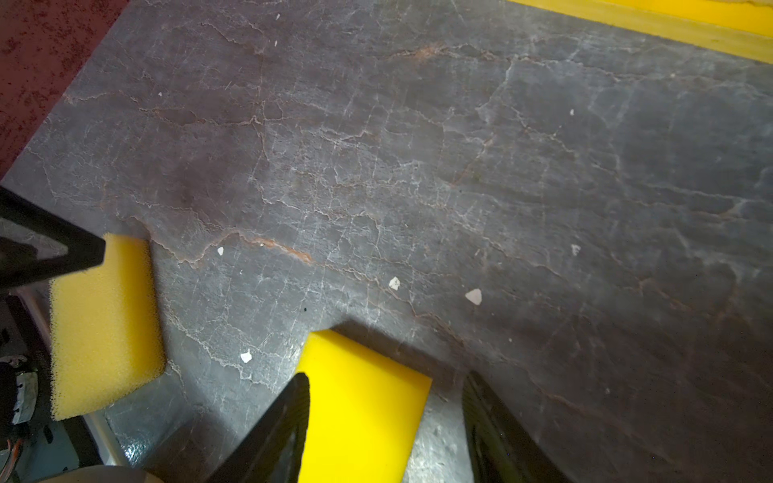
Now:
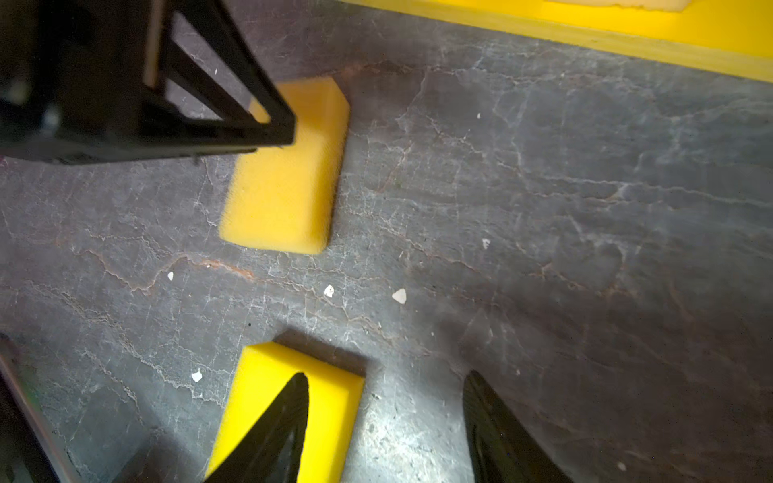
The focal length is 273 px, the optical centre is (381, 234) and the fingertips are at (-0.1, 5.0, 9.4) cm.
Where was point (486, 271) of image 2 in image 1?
[575, 279]
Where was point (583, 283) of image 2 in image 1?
[689, 303]
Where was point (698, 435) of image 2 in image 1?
out of view
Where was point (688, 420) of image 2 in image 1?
out of view
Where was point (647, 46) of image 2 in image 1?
out of view
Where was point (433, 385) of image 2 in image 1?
[509, 394]
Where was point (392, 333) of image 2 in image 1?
[464, 334]
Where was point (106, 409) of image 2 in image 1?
[148, 380]
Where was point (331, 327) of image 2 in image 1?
[396, 321]
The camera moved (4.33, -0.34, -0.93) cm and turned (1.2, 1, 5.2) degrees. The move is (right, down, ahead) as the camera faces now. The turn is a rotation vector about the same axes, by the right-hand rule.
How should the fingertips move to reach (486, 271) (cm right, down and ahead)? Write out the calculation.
In image 1: (575, 279)
Lens distortion: small
Without the rotation = (575, 279) rotated by (-1.2, -1, -5.2) degrees = (572, 267)
Disparity in x = 572 - 486 = 86 px
Pixels from centre = 572 - 381 = 191 px
Depth = (focal length * move right - pixels from centre * move ahead) / disparity = (273 * 4.33 - 191 * (-0.93)) / 86 = (1182.09 - (-177.63)) / 86 = 1359.72 / 86 = 15.8 cm
Right of the camera = (x - centre x) * depth / focal length = (486 - 381) * 15.8 / 273 = 6.1 cm
Down from the camera = (y - centre y) * depth / focal length = (271 - 234) * 15.8 / 273 = 2.1 cm
From the fingertips = (right, down, depth) - fingertips = (6.1, 2.1, 15.8) - (-0.1, 5.0, 9.4) = (6.2, -2.9, 6.4) cm
Is that point where the fingertips would close? no
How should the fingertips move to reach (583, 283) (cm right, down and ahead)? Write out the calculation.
In image 1: (689, 303)
Lens distortion: small
Without the rotation = (689, 303) rotated by (-1.2, -1, -5.2) degrees = (685, 280)
Disparity in x = 685 - 583 = 102 px
Pixels from centre = 685 - 381 = 304 px
Depth = (focal length * move right - pixels from centre * move ahead) / disparity = (273 * 4.33 - 304 * (-0.93)) / 102 = (1182.09 - (-282.72)) / 102 = 1464.81 / 102 = 14.4 cm
Right of the camera ≈ 10.8 cm
Down from the camera ≈ 2.4 cm
From the fingertips = (right, down, depth) - fingertips = (10.8, 2.4, 14.4) - (-0.1, 5.0, 9.4) = (10.9, -2.6, 5.0) cm
Is that point where the fingertips would close? no
